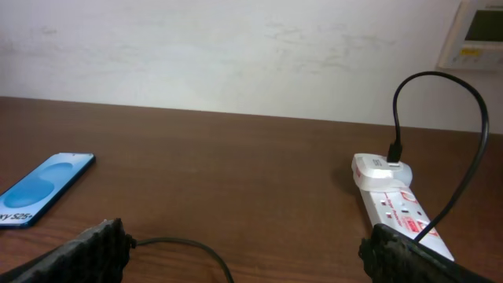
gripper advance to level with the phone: 0.207 metres
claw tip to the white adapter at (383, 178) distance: 0.300 metres
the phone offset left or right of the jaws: Left 0.296 metres
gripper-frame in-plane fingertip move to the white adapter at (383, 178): Right 0.176 metres, then down 0.114 metres
